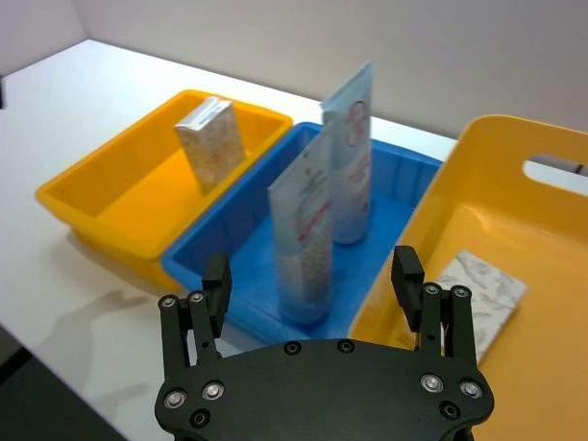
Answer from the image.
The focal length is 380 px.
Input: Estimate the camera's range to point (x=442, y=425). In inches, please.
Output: 3.7 in.
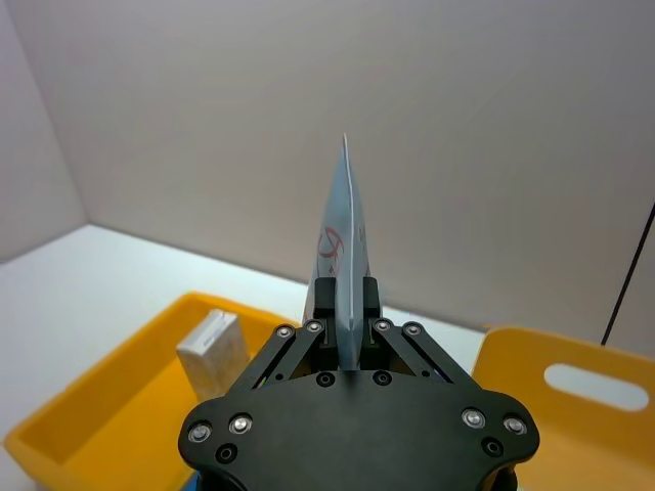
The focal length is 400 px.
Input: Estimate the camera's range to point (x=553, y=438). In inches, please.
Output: 15.1 in.
